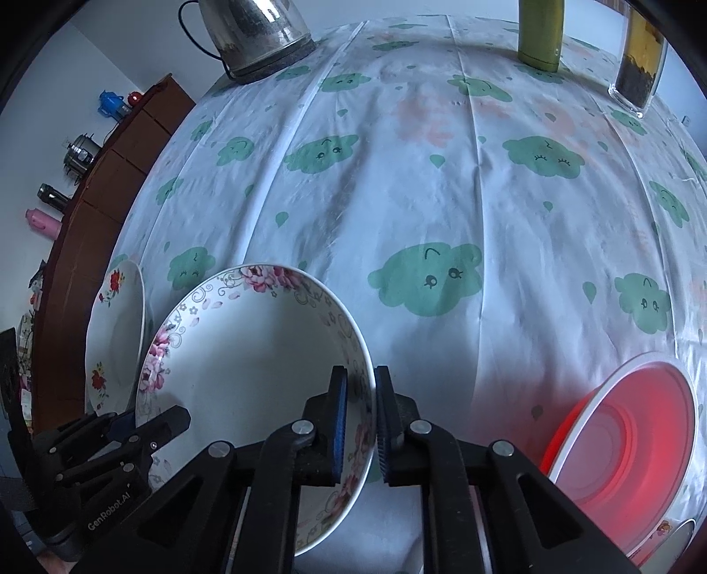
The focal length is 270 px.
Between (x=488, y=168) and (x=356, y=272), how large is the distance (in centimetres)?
12.1

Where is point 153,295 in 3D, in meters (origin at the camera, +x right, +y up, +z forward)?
(-0.205, 0.009, 0.219)

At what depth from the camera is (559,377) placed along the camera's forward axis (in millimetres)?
115

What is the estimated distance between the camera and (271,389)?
14.9cm

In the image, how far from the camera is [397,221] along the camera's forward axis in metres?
0.17

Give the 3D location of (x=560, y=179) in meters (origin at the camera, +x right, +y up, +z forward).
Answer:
(0.151, 0.092, 0.142)

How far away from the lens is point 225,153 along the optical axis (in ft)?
0.83

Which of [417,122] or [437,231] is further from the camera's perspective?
[417,122]

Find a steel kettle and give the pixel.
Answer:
(256, 31)

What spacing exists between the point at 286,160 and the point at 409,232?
0.14 meters

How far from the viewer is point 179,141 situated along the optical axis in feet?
1.06

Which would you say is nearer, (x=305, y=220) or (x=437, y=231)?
(x=437, y=231)

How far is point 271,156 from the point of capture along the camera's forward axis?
0.724 feet

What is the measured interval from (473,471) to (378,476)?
0.265 feet

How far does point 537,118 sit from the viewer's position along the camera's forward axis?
15.9 centimetres

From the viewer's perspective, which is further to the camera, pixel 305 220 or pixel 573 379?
pixel 305 220

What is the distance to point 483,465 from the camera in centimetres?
6.3

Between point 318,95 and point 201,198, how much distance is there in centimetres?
17.3
